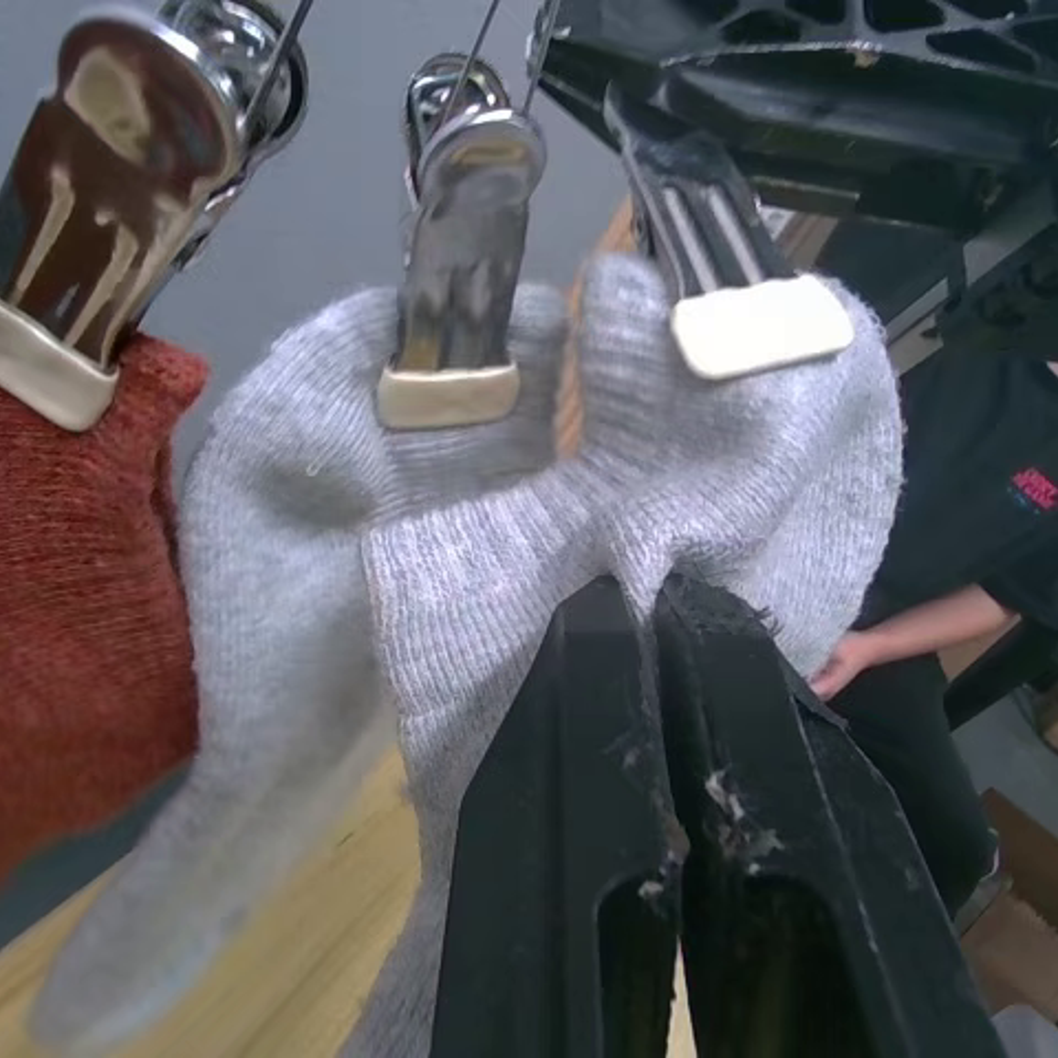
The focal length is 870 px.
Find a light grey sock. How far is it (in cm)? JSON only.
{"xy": [757, 483], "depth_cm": 9.5}
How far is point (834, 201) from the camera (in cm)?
11.6
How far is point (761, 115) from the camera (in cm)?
10.0
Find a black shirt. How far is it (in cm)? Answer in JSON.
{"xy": [1037, 472], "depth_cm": 94.6}
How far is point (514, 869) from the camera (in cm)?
6.0
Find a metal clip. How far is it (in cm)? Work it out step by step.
Location: (477, 153)
Edges: (410, 239), (524, 250)
Apparent span = √((524 − 410)² + (250 − 239)²) = 115 px
True span ≈ 1.5 cm
Depth = focal length × true span ÷ apparent span = 870 × 1.5 ÷ 115 = 11.3 cm
